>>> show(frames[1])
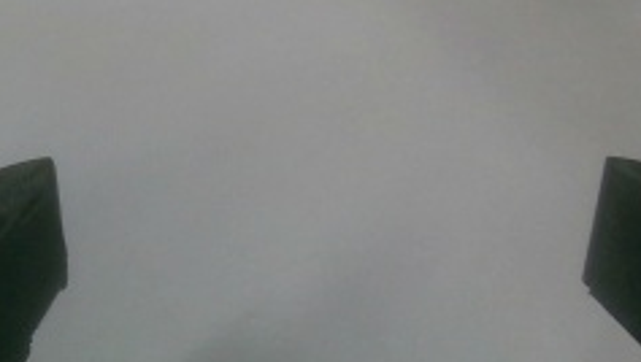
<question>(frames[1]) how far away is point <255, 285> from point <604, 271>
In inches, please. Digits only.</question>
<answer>3.5</answer>
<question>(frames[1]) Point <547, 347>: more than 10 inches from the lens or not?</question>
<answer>No</answer>
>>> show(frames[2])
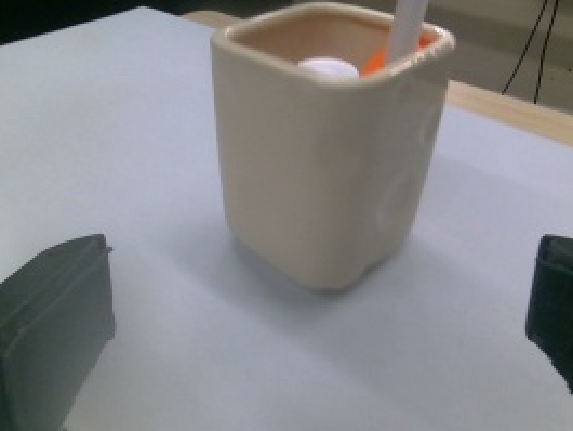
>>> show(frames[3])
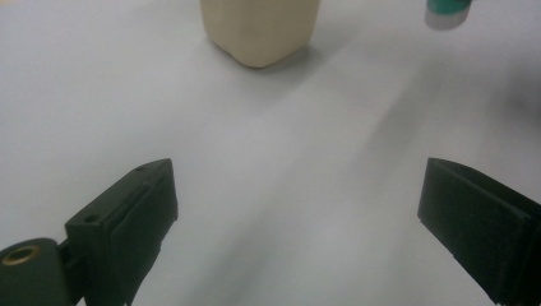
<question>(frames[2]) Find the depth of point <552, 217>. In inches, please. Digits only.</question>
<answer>10.8</answer>
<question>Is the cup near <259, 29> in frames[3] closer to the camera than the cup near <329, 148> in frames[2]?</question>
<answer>No</answer>
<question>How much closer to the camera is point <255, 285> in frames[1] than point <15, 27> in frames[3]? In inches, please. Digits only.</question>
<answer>3.3</answer>
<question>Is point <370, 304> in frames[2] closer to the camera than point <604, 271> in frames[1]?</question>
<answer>No</answer>
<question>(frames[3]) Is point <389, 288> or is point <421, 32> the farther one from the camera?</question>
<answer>point <421, 32></answer>
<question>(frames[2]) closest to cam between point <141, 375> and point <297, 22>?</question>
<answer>point <141, 375></answer>
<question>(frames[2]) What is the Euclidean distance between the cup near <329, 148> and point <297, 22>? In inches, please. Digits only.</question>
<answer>3.4</answer>
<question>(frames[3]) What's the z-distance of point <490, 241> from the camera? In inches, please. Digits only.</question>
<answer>2.7</answer>
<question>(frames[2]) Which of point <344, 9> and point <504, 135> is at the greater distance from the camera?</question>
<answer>point <504, 135></answer>
